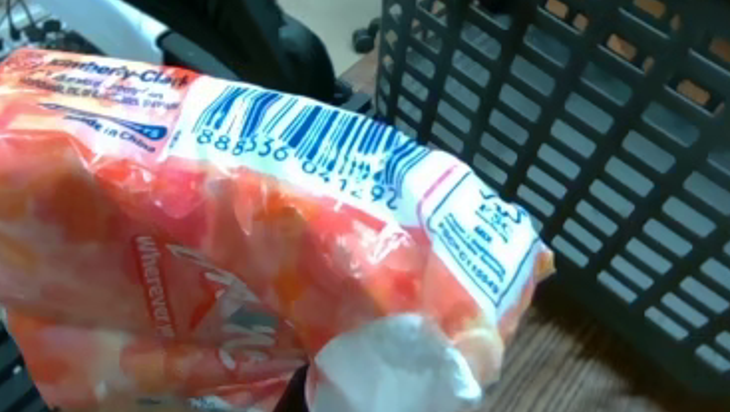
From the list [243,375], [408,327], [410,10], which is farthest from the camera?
[410,10]

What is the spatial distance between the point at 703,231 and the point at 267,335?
33.4cm

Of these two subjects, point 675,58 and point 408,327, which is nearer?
point 408,327

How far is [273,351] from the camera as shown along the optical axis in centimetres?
9.8

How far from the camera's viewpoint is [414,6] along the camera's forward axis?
38.2 centimetres

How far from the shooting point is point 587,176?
1.197ft

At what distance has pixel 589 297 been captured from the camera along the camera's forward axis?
0.440 metres

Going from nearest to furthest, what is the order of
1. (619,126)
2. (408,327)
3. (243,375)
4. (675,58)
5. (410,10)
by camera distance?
(408,327) < (243,375) < (675,58) < (619,126) < (410,10)

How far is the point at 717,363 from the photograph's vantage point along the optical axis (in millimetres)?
396

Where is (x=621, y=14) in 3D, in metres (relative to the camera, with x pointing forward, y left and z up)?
(0.291, -0.118, 0.088)

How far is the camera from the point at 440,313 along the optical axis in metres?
0.068

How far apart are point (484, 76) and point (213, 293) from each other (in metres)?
0.338

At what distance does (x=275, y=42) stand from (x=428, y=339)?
122 mm

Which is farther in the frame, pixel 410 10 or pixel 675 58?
pixel 410 10

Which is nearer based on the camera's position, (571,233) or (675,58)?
(675,58)

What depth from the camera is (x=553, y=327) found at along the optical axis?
45.3cm

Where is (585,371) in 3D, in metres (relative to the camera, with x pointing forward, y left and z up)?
(0.439, -0.148, -0.110)

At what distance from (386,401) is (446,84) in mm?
359

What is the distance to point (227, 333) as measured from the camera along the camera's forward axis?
0.321 feet

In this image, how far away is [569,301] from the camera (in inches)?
18.38

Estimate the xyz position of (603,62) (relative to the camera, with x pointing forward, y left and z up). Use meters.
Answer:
(0.311, -0.117, 0.070)

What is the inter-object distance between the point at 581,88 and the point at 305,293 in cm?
28.8
